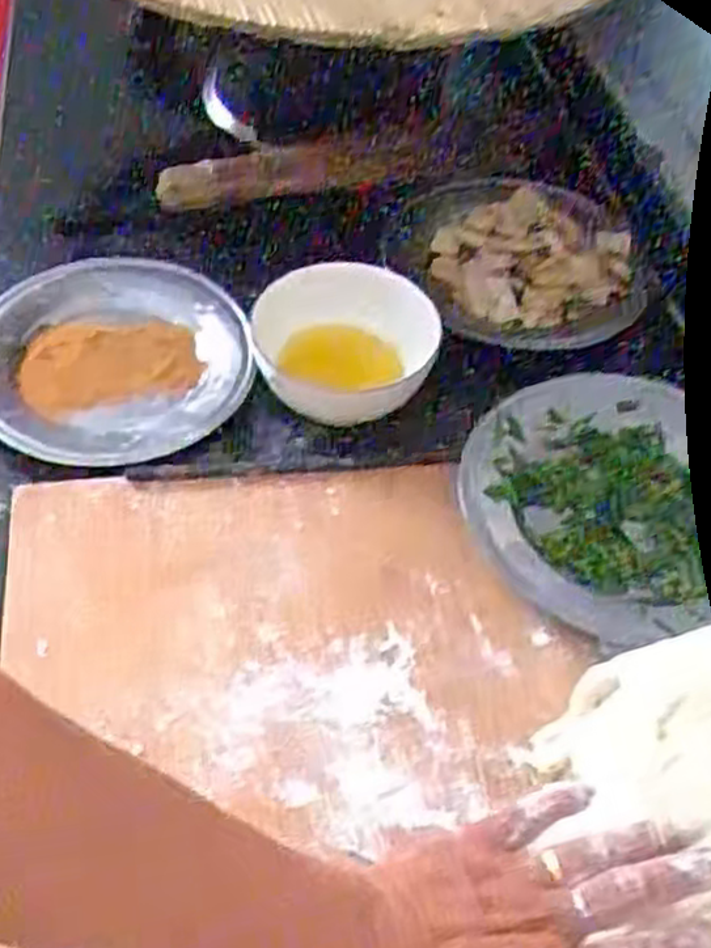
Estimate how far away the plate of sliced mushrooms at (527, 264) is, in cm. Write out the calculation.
Edges: (400, 264), (647, 264)
Physical span ~ 19.4 cm
Span in the image = 647 - 400 = 247 px
Focal length ~ 980 px
Distance from the camera = focal length * physical span / span in the image = 980 * 19.4 / 247 = 77.0 cm
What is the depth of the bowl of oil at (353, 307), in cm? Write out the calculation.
Edges: (251, 336), (442, 336)
Physical span ~ 13.6 cm
Span in the image = 442 - 251 = 191 px
Distance from the camera = focal length * physical span / span in the image = 980 * 13.6 / 191 = 69.8 cm
